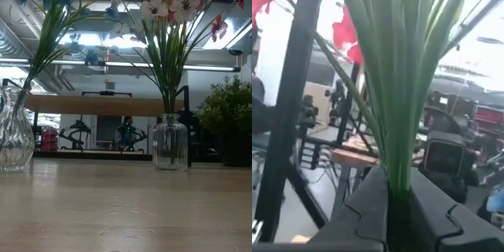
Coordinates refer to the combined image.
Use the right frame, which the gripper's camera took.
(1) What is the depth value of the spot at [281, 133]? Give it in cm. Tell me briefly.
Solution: 51.5 centimetres.
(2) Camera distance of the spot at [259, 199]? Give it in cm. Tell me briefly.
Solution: 52.9 centimetres from the camera.
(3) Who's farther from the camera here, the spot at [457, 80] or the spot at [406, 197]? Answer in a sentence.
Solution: My answer is the spot at [457, 80].
